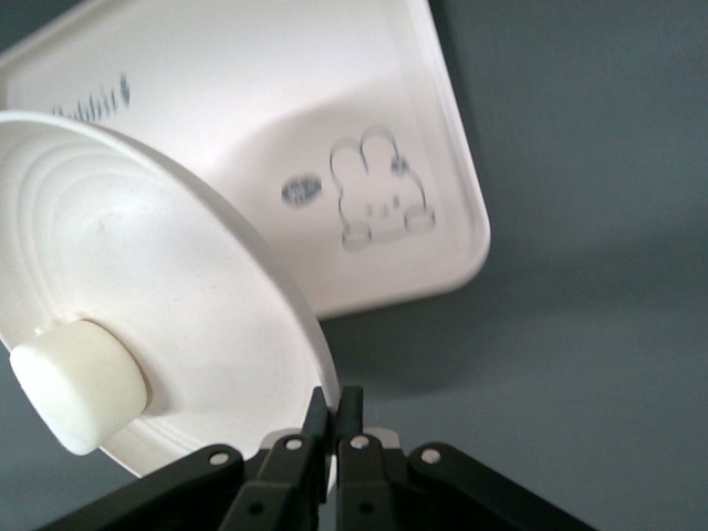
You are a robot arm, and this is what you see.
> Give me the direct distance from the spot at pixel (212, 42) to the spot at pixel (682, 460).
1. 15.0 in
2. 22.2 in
1.
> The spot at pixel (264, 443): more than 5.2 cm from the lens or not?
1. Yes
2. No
1.
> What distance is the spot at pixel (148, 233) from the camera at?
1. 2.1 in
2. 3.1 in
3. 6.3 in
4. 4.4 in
3.
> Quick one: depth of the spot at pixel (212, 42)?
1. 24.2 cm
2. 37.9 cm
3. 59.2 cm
1.
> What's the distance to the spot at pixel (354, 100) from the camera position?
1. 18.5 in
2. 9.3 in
2.
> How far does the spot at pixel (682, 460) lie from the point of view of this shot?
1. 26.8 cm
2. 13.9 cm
1.
